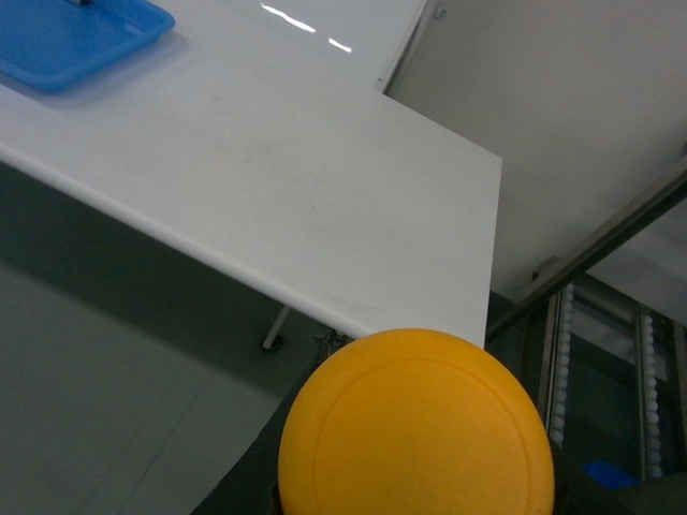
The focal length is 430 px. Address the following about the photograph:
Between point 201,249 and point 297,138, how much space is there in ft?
0.81

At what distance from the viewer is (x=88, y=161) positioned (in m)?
0.45

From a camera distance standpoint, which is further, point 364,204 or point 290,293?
point 364,204

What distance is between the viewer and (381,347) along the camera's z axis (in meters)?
0.07

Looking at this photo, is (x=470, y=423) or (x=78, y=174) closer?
(x=470, y=423)

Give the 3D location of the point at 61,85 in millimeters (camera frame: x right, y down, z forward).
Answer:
(-314, -204, 470)

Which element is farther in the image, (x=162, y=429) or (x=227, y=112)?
(x=162, y=429)

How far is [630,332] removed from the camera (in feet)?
4.52

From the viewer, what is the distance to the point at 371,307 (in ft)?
1.56

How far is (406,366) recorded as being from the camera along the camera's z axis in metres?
0.07

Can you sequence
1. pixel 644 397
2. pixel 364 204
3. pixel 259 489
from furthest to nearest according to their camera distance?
1. pixel 644 397
2. pixel 364 204
3. pixel 259 489

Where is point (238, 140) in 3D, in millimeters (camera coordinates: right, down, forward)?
(-143, -171, 562)

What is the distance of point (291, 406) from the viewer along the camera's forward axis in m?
0.07

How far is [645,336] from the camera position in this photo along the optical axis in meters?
1.25

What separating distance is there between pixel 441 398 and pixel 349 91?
0.74 meters

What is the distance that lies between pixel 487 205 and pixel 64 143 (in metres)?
0.57

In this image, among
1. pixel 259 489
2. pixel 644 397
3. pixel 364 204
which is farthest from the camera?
pixel 644 397

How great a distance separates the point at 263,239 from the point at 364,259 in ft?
0.40

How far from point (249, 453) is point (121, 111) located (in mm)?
557

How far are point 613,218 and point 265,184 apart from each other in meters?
0.87

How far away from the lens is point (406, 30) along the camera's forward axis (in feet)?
2.43

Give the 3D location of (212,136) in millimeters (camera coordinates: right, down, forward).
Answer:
(-173, -171, 547)

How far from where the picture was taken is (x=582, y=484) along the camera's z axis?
6.6cm
